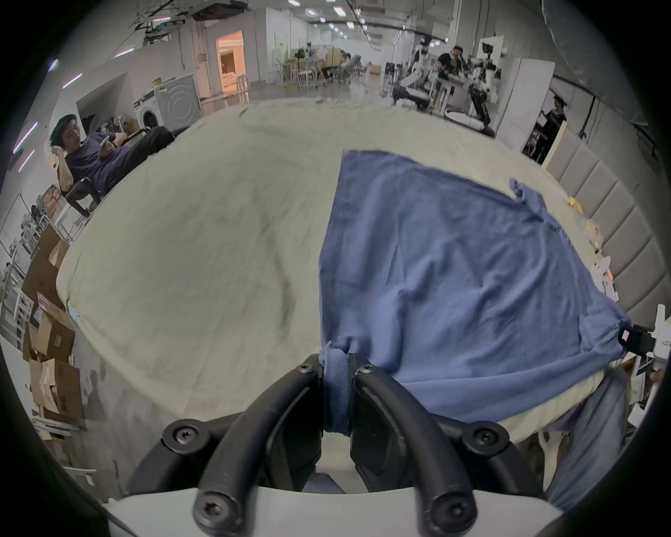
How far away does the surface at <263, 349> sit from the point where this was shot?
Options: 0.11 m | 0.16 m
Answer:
0.16 m
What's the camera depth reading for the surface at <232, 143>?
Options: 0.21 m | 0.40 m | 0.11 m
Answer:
0.40 m
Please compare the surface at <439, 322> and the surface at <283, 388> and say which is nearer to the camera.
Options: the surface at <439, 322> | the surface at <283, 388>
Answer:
the surface at <283, 388>
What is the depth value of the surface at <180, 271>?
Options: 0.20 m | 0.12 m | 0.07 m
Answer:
0.20 m
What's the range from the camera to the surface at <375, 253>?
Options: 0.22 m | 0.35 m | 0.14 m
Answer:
0.22 m
